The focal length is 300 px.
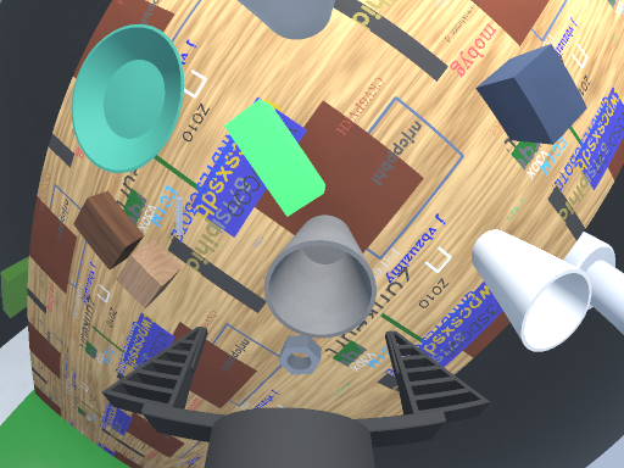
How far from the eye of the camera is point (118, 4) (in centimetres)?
20.1

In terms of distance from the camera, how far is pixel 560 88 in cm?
14.7

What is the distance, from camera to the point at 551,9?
170mm

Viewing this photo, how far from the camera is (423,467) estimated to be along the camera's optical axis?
146.7 cm

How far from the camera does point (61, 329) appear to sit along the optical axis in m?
0.349

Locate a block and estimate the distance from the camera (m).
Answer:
(276, 156), 0.206 m

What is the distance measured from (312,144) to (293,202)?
0.059 metres

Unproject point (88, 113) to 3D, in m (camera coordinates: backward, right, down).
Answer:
(-0.228, -0.227, -0.122)

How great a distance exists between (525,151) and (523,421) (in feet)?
6.600

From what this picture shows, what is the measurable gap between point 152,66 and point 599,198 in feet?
1.592

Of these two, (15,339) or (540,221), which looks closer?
(540,221)

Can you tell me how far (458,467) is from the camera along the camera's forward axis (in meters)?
1.475

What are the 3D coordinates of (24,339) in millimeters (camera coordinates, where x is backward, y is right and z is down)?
(-675, -1034, 380)

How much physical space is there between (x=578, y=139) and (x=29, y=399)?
1152mm

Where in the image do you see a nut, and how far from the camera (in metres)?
[296,361], 0.304 metres

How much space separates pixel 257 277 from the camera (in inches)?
11.13

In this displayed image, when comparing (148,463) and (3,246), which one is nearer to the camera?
(148,463)

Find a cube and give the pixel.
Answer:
[148,273]

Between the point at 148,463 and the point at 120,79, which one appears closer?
the point at 120,79

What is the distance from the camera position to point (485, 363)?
1147 millimetres

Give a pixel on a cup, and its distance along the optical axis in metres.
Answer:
(321, 280), 0.244 metres
